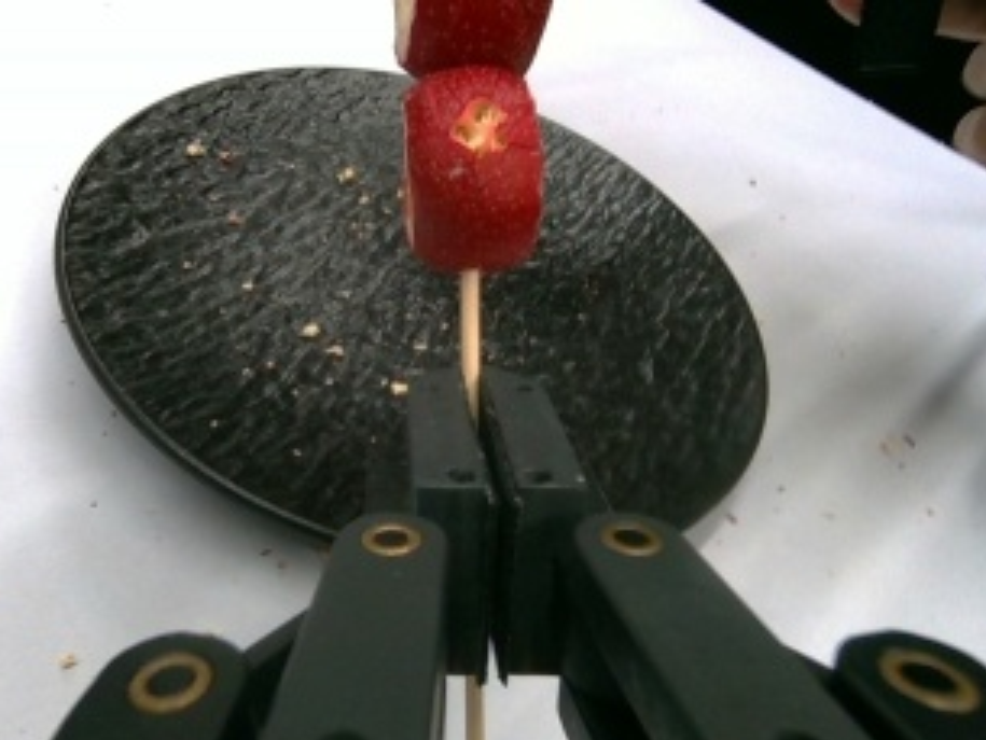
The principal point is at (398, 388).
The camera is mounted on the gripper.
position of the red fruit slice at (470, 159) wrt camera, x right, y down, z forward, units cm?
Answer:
(0.9, -2.9, 8.9)
